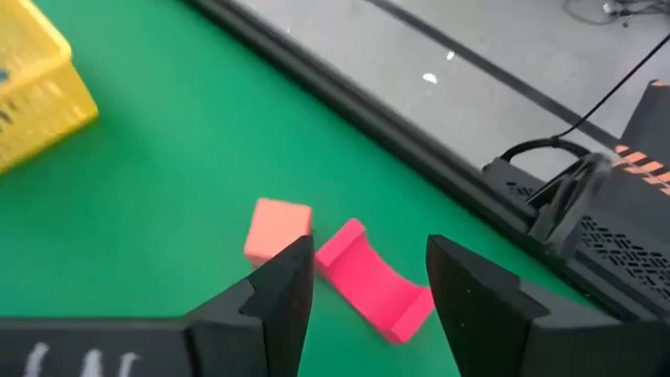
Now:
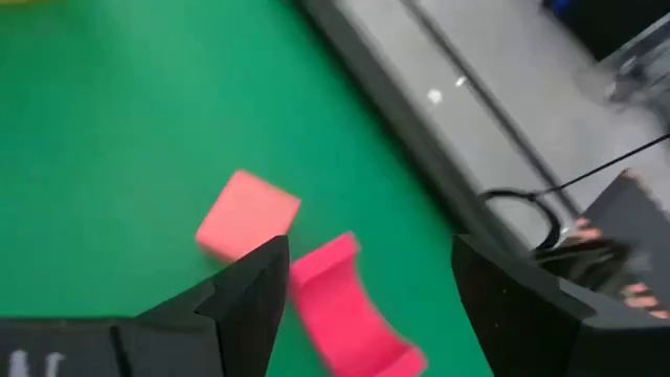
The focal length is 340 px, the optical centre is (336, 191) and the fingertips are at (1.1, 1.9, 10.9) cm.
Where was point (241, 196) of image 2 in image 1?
[267, 215]
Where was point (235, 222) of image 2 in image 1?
[268, 235]
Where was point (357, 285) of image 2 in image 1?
[372, 255]
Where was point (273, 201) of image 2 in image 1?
[292, 213]
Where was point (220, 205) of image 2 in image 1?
[254, 226]
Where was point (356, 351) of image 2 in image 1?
[381, 302]
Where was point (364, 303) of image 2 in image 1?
[381, 267]
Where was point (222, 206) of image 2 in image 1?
[256, 226]
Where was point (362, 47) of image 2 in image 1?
[337, 84]
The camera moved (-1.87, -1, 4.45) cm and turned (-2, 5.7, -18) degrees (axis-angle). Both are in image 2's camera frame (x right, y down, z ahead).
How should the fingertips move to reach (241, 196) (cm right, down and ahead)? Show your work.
In image 1: (267, 215)
Lens distortion: small
Without the rotation = (267, 215) rotated by (2, -5.7, 18) degrees = (229, 175)
Disparity in y = 175 − 196 = -21 px
Pixels from centre = 175 − 191 = -16 px
Depth = (focal length × move down − pixels from centre × move ahead) ÷ disparity = (340 × (-1) − (-16) × 4.45) ÷ (-21) = (-340 − (-71.2)) ÷ (-21) = -268.8 ÷ (-21) = 12.8 cm
Right of the camera = (x − centre x) × depth ÷ focal length = (241 − 336) × 12.8 ÷ 340 = -3.6 cm
Down from the camera = (y − centre y) × depth ÷ focal length = (196 − 191) × 12.8 ÷ 340 = 0.2 cm
Offset = (right, down, depth) − fingertips = (-3.6, 0.2, 12.8) − (1.1, 1.9, 10.9) = (-4.7, -1.7, 1.9) cm
Between the fingers? no
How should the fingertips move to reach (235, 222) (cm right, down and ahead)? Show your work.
In image 1: (268, 235)
Lens distortion: small
Without the rotation = (268, 235) rotated by (2, -5.7, 18) degrees = (224, 195)
Disparity in y = 195 − 222 = -27 px
Pixels from centre = 195 − 191 = 4 px
Depth = (focal length × move down − pixels from centre × move ahead) ÷ disparity = (340 × (-1) − 4 × 4.45) ÷ (-27) = (-340 − 17.8) ÷ (-27) = -357.8 ÷ (-27) = 13.3 cm
Right of the camera = (x − centre x) × depth ÷ focal length = (235 − 336) × 13.3 ÷ 340 = -4.0 cm
Down from the camera = (y − centre y) × depth ÷ focal length = (222 − 191) × 13.3 ÷ 340 = 1.2 cm
Offset = (right, down, depth) − fingertips = (-4.0, 1.2, 13.3) − (1.1, 1.9, 10.9) = (-5.1, -0.7, 2.4) cm
Between the fingers? no
